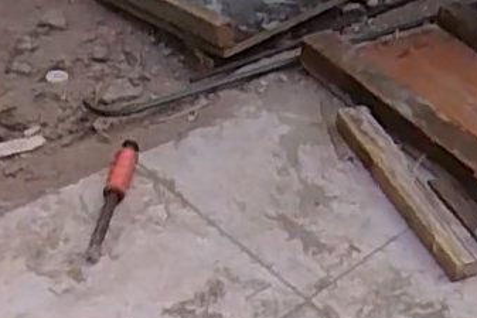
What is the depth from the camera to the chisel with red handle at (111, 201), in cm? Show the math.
Opposite edges: (132, 139), (90, 262)
Actual size parallel to the image plane ≈ 18.0 cm
Apparent size = sqrt((132 - 90)^2 + (262 - 139)^2) = 130 px
Focal length ≈ 810 px
Distance from the camera = focal length * actual size / apparent size = 810 * 18.0 / 130 = 112.2 cm
